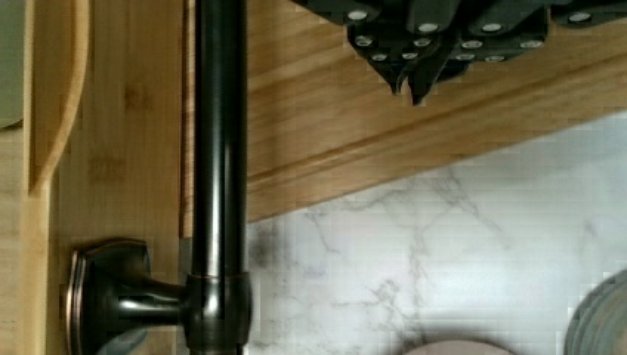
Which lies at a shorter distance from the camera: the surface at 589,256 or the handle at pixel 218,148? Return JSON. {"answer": "handle at pixel 218,148"}
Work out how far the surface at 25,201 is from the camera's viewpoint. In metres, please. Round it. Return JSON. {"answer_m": 0.16}
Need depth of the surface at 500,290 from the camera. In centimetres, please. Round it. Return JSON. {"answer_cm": 24}
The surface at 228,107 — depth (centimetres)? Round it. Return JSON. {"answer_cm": 18}
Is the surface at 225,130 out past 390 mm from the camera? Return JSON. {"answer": false}
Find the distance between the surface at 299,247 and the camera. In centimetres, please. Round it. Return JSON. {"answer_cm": 26}
